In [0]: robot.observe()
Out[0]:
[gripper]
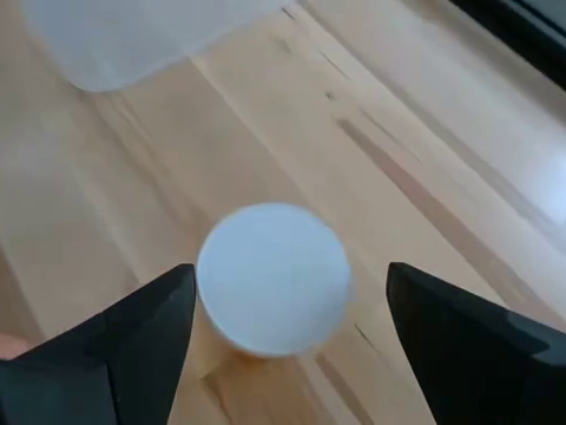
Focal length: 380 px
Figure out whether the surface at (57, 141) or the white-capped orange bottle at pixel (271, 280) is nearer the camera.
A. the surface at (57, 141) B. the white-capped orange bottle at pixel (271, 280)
B.
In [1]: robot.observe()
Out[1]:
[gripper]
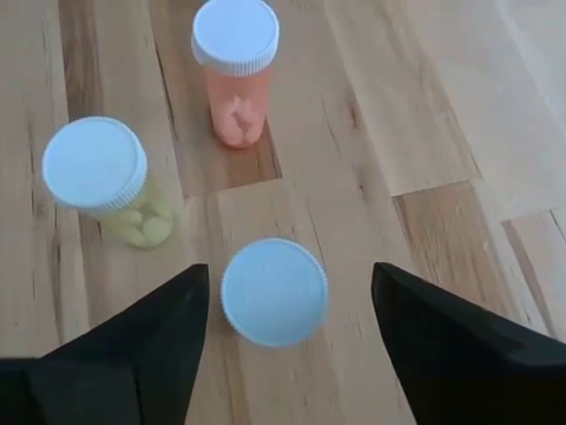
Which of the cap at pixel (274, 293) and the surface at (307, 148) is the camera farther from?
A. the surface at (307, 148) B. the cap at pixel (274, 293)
A.
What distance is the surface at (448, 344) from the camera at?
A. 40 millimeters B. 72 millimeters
B.
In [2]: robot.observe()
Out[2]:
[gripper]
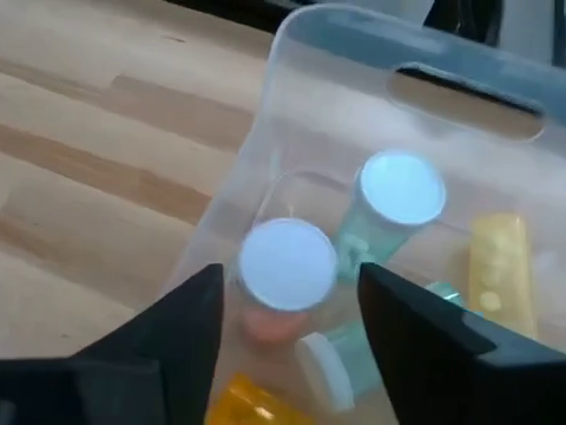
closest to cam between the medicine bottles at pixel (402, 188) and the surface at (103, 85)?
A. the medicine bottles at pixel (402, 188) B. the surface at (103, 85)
A.
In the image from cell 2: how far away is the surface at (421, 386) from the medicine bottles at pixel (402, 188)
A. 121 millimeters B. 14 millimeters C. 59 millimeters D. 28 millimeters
C.
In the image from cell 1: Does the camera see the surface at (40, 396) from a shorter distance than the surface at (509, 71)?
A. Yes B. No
A.
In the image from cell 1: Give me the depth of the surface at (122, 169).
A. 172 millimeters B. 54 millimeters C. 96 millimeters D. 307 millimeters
C.
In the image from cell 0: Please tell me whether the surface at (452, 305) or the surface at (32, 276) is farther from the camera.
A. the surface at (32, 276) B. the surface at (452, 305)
A.
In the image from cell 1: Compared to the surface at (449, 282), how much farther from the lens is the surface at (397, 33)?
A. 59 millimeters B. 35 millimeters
B.
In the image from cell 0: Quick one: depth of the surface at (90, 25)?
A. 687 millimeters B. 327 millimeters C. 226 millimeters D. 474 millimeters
C.
